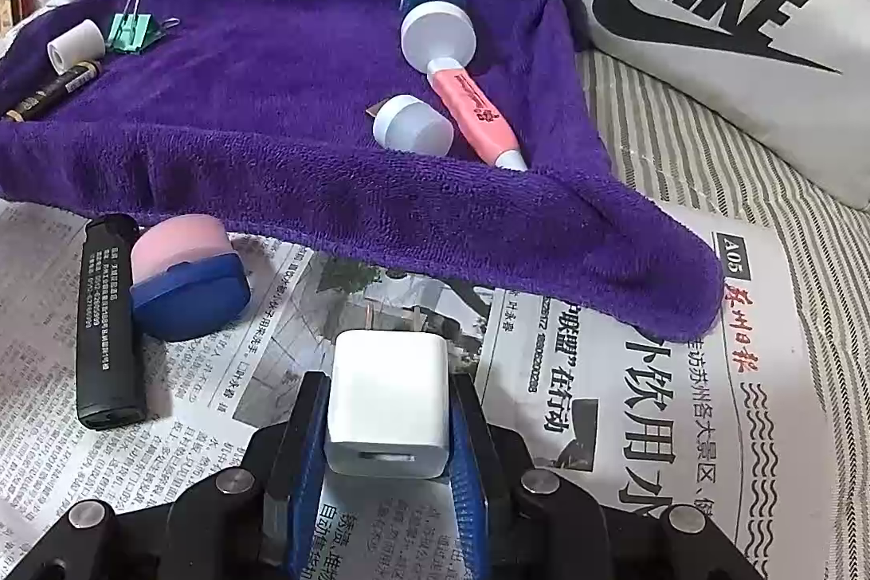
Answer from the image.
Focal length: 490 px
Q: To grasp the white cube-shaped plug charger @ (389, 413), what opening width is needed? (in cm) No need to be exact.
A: The white cube-shaped plug charger @ (389, 413): about 3 centimeters.
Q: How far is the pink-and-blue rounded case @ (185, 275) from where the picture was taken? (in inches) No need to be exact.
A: About 5 inches from the camera.
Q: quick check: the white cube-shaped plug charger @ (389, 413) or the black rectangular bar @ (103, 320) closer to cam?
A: The white cube-shaped plug charger is nearer.
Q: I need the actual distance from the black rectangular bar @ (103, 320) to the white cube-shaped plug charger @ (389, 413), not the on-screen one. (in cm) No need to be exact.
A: Around 9 centimeters.
